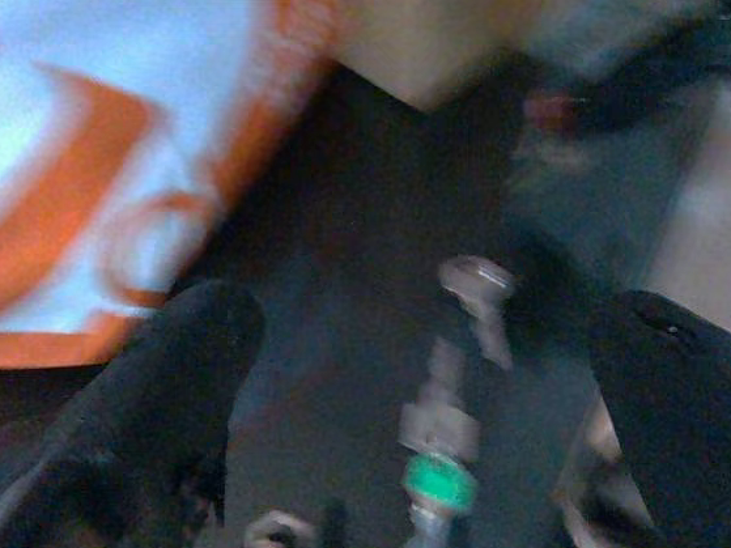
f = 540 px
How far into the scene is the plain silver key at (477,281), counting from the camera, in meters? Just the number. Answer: 0.265
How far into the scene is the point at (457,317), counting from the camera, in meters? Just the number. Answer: 0.258
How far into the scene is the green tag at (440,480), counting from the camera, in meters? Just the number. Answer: 0.216
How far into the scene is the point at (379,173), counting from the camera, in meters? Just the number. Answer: 0.307
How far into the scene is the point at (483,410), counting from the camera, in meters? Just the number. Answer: 0.234
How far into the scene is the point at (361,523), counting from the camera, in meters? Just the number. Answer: 0.212
